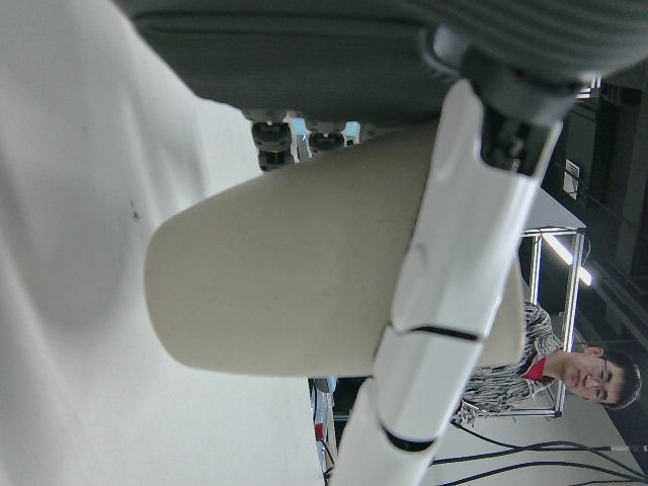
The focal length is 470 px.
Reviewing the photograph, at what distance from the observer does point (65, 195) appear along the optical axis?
166mm

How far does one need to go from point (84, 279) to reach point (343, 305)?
0.113 m

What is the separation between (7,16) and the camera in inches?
5.58

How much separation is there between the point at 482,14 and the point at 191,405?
0.810 ft

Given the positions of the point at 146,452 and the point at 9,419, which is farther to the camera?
the point at 146,452

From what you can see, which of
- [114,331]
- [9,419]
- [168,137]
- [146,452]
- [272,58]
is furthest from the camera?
[168,137]

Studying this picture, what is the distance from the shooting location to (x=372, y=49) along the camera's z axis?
85 mm

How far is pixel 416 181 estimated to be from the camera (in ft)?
0.355

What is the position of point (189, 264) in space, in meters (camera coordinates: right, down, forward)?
(-0.037, 0.006, 0.126)

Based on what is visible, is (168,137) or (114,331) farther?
(168,137)

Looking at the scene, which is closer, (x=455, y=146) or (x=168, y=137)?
(x=455, y=146)

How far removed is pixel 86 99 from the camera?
0.589 feet

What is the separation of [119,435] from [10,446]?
0.193 ft

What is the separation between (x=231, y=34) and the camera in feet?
0.283

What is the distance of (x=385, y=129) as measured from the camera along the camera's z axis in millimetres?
123

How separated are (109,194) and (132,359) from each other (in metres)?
0.071

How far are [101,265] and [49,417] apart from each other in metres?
0.057

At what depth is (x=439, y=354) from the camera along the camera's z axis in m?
0.093

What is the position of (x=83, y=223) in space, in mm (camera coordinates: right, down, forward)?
(-90, -7, 175)

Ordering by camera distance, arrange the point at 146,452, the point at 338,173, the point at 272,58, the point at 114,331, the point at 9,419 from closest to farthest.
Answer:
the point at 272,58, the point at 338,173, the point at 9,419, the point at 114,331, the point at 146,452

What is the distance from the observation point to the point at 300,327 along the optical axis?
0.382 feet

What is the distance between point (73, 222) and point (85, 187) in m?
0.015

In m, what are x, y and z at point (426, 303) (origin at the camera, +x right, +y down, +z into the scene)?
(0.020, 0.012, 0.092)
